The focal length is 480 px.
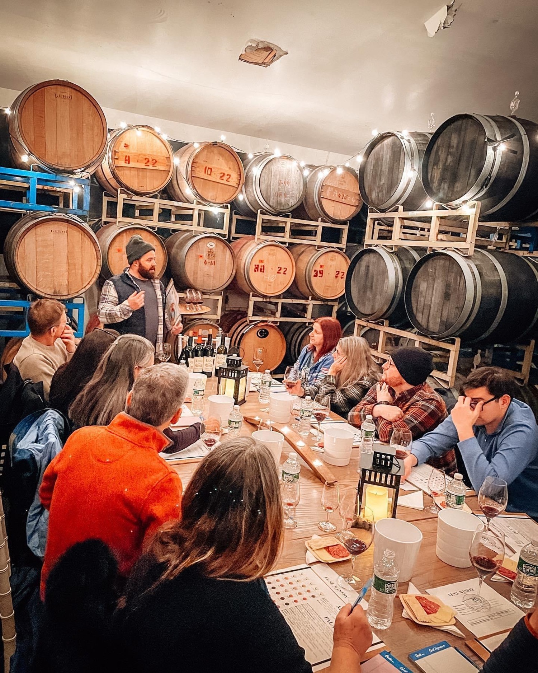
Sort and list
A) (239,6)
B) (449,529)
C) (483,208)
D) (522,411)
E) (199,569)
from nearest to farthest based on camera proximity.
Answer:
(199,569) < (449,529) < (522,411) < (239,6) < (483,208)

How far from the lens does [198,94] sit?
5.31m

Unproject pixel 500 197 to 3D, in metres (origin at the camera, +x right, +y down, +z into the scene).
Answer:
(1.91, -1.14, 3.97)

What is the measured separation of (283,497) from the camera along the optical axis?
1.92 m

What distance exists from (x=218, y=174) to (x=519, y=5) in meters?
3.37

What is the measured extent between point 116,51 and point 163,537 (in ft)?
15.0

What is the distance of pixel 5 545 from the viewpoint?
1.84 meters

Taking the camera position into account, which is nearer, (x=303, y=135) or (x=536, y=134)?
(x=536, y=134)

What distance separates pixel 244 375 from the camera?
3.30 m

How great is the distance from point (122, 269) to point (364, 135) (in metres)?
3.58

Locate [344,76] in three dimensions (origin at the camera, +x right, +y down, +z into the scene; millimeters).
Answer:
(722, -2480, 4605)

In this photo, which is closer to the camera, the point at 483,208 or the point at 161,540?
the point at 161,540

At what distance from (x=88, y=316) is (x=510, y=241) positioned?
522cm

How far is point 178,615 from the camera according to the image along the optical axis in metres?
1.10

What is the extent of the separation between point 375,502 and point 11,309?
4228mm

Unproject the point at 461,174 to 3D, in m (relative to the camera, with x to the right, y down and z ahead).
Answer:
(1.65, -1.39, 4.13)

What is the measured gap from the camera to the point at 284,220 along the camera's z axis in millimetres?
6340

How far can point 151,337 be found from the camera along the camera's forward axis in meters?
4.93

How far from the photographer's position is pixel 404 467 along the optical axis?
2014mm

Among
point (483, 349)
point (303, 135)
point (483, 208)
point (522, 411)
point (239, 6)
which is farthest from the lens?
point (303, 135)

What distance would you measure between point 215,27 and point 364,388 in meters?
3.15

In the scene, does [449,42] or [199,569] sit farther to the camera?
[449,42]

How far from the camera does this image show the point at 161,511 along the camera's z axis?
1.58 metres
